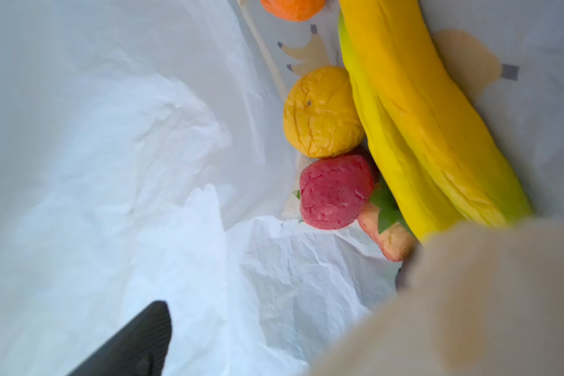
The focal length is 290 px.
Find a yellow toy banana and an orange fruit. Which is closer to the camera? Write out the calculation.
Yellow toy banana: pixel (441, 126), depth ≈ 12.9 cm
Orange fruit: pixel (324, 132), depth ≈ 19.9 cm
Depths: 12.9 < 19.9
Closer to the camera: yellow toy banana
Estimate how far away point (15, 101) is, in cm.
36.0
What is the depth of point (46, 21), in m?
0.367
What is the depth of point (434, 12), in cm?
12.9
